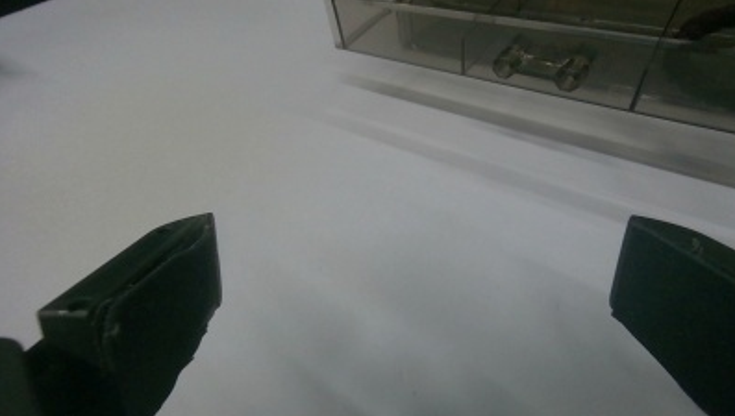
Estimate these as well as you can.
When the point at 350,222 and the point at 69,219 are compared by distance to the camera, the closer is the point at 350,222.
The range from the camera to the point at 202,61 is 31.7 cm.
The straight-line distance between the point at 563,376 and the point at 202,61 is 32.0 cm.
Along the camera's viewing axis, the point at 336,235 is 17.5 cm out.
